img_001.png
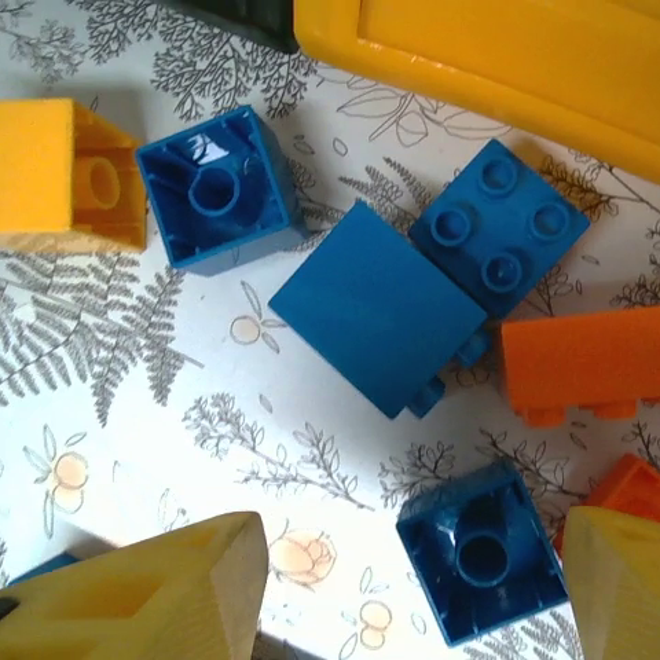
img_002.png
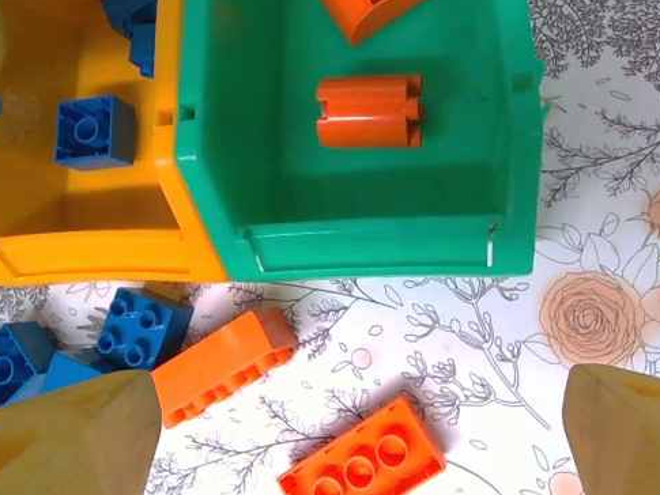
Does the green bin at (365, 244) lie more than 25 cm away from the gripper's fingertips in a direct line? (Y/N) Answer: N
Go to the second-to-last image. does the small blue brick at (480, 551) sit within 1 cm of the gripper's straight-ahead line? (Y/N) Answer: N
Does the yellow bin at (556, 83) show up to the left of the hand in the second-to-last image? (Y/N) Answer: N
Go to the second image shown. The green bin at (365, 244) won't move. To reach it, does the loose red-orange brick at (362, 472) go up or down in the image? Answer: up
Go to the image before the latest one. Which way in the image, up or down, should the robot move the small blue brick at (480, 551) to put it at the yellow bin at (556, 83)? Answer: up
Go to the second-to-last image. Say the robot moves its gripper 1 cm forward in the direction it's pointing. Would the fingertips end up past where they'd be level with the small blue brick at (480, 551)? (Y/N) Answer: N
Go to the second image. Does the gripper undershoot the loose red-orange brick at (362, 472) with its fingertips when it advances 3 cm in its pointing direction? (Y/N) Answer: Y
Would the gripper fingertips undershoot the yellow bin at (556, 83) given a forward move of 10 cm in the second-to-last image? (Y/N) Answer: N
